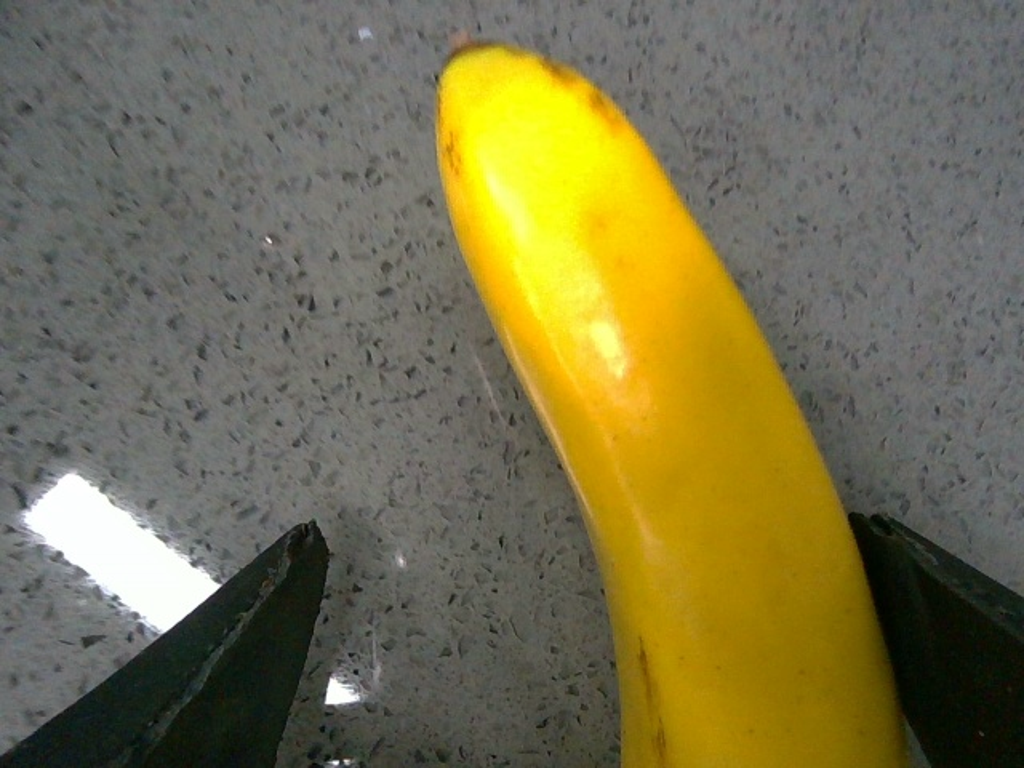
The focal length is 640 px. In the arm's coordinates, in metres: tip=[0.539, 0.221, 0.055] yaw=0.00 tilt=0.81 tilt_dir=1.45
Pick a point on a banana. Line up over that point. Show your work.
Banana: pixel (640, 416)
Spot straight below the gripper: (540, 540)
Gap right in the picture ≈ 0.007 m
Gap up in the picture ≈ 0.015 m
Picture right, in the arm's axes = (cos(yaw), sin(yaw)) = (cos(0.00), sin(0.00)) = (1.000, 0.000)
Picture up, in the arm's axes = (-sin(yaw), cos(yaw)) = (0.000, 1.000)
Move = gap right × picture right + gap up × picture up = 0.007 × (1.000, 0.000) + 0.015 × (0.000, 1.000) = (0.007, 0.015) m
Goal = tip + move = (0.539, 0.221) + (0.007, 0.015) = (0.546, 0.236) m
Length of the move = √(0.007² + 0.015²) = 0.017 m
Already lined up (within 0.02 m)? 0.017 < 0.02, so yes
